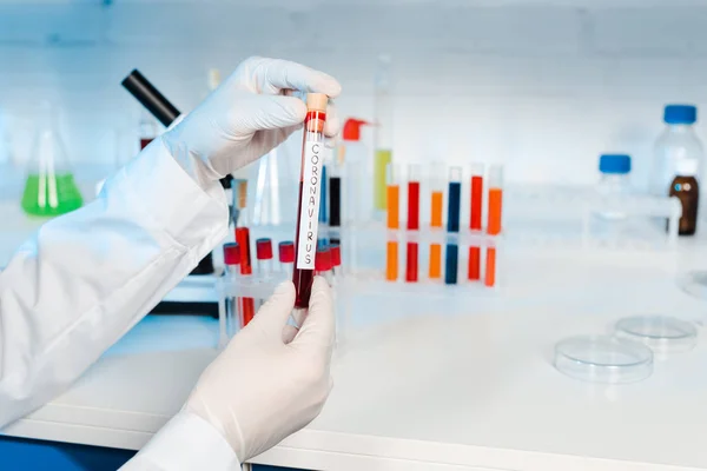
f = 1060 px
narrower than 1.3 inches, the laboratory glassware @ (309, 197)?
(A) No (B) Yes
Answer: (B)
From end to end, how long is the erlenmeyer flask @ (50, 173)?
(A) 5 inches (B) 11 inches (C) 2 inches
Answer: (A)
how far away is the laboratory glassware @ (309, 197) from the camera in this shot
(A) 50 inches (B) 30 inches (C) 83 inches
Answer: (B)
